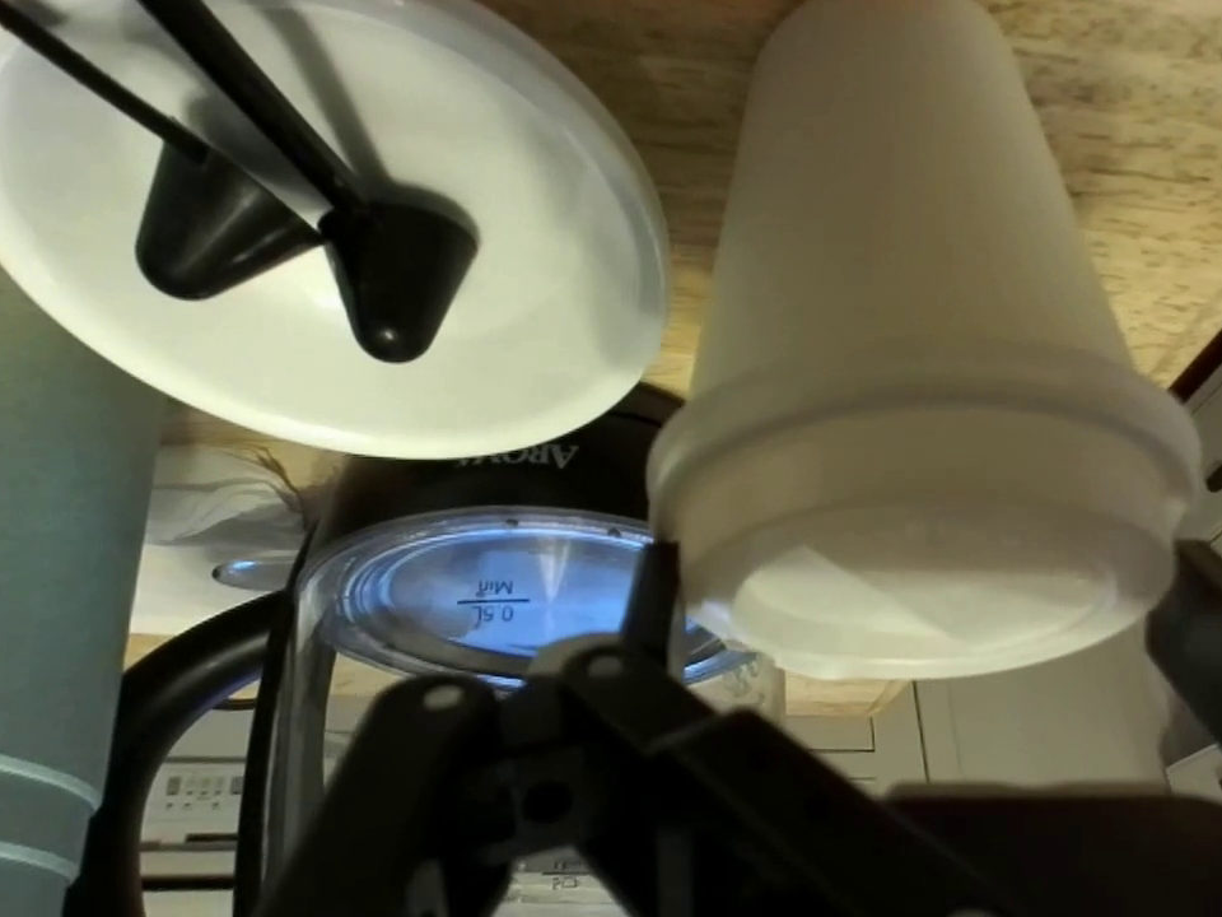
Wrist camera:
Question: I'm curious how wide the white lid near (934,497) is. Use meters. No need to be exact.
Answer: 0.08 m, roughly.

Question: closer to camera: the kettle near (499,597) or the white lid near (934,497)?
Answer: The white lid sits closer.

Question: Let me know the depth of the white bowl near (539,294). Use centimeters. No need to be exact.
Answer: Looks like 25 cm.

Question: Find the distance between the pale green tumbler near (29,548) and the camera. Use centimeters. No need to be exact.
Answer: The depth is 21 cm.

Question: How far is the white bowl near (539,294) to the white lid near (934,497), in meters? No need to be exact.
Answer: I'd say 0.16 m.

